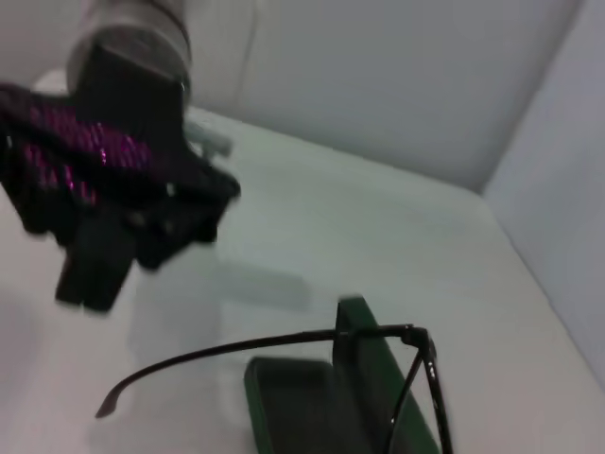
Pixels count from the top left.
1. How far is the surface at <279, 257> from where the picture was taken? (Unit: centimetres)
about 54.2 centimetres
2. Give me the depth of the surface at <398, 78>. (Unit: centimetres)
about 74.3 centimetres
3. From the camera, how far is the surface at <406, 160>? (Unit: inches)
about 32.2 inches
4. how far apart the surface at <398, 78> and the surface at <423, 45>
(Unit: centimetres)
about 4.9 centimetres
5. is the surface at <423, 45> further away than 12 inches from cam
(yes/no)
yes
